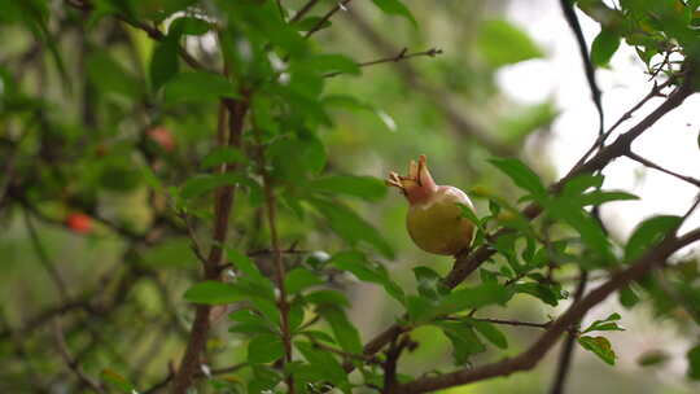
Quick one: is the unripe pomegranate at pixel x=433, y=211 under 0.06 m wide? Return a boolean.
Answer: true
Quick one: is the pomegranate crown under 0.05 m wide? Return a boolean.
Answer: true
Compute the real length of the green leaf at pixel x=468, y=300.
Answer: Maybe 0.045 m.
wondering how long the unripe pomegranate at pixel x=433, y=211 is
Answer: I'd put the unripe pomegranate at pixel x=433, y=211 at 0.053 m.
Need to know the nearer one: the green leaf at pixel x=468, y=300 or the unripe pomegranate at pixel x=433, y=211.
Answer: The green leaf, it seems.
